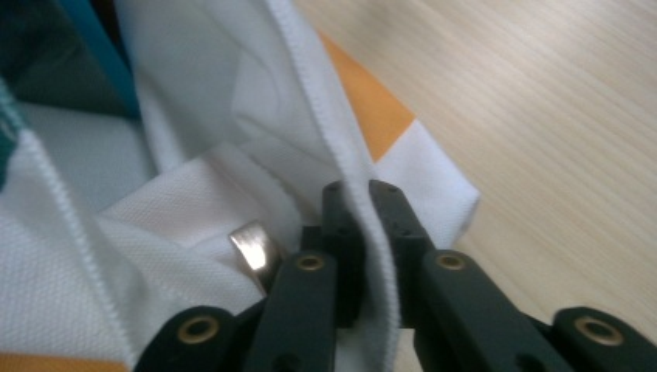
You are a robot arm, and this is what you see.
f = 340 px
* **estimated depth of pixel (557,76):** 18.6 cm.
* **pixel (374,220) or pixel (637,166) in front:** Pixel (374,220).
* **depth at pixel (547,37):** 20.0 cm.
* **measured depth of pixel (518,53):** 19.0 cm.
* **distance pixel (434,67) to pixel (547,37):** 8.3 cm.
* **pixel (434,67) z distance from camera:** 17.7 cm.
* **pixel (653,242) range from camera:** 14.6 cm.
